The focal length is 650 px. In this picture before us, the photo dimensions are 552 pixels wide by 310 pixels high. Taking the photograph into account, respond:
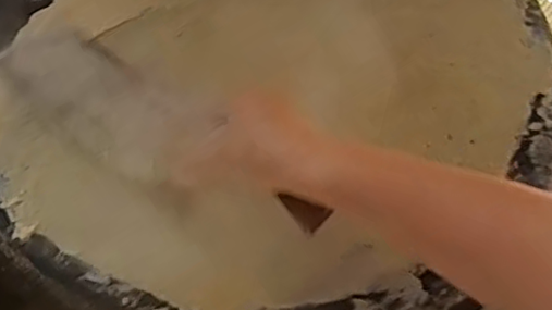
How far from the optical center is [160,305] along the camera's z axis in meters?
0.535

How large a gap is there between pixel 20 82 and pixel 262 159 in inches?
9.94

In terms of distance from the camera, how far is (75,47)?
1.987ft

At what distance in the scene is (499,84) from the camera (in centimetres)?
68.3

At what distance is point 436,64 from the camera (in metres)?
0.673

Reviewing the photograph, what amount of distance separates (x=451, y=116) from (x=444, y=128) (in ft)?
0.047

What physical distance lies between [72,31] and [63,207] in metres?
0.182

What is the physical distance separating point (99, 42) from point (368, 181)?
33.4cm

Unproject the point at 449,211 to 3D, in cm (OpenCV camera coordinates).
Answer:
(9.5, 3.1, 40.7)

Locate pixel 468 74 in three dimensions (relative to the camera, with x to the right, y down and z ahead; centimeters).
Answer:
(17.9, -8.0, 67.7)

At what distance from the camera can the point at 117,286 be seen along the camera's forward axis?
1.753ft

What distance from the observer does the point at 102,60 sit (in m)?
0.603

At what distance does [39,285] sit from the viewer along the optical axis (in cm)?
53.0

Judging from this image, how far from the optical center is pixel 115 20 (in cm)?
63.2

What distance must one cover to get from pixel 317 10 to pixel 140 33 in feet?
0.561

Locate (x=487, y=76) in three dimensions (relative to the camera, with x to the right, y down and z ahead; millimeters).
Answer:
(197, -78, 682)

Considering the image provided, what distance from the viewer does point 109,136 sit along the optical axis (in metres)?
0.528

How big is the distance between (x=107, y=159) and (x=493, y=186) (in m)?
0.279
